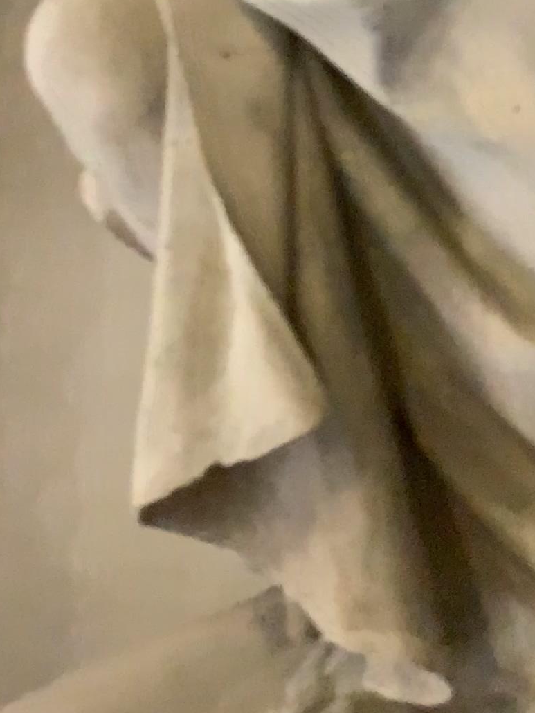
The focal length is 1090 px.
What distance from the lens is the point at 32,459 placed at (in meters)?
2.54

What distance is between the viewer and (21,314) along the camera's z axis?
99.4 inches

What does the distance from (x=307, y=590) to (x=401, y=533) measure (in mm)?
126

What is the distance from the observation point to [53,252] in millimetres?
2543

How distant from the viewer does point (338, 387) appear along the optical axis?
1.21 metres

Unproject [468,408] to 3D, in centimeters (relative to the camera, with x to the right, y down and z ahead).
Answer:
(24, 6, 131)

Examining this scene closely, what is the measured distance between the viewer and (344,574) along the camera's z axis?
3.96ft

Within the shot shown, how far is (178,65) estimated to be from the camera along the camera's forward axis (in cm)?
121

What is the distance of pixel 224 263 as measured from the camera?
1189 mm

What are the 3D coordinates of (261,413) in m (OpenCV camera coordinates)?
(-0.01, 0.06, 1.15)

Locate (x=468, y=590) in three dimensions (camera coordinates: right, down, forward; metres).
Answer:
(0.26, 0.30, 1.42)

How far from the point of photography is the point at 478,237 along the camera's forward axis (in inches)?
46.0

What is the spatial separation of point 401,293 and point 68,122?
0.46 m

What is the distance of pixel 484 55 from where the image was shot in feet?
3.28
